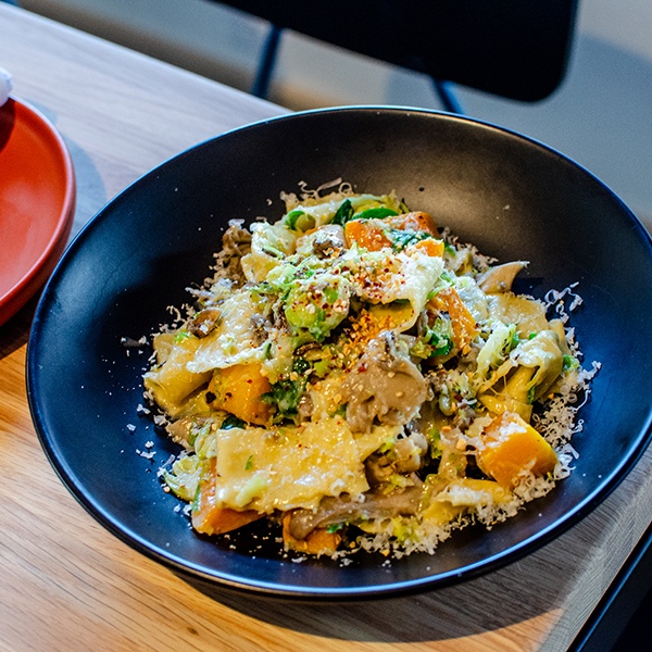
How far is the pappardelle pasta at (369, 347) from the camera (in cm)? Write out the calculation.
Endpoints: (142, 378), (592, 378)
True span ≈ 21.3 cm
Span in pixels = 592 − 142 = 450 px
Focal length ≈ 1490 px
Depth = focal length × true span ÷ span in pixels = 1490 × 21.3 ÷ 450 = 70.5 cm
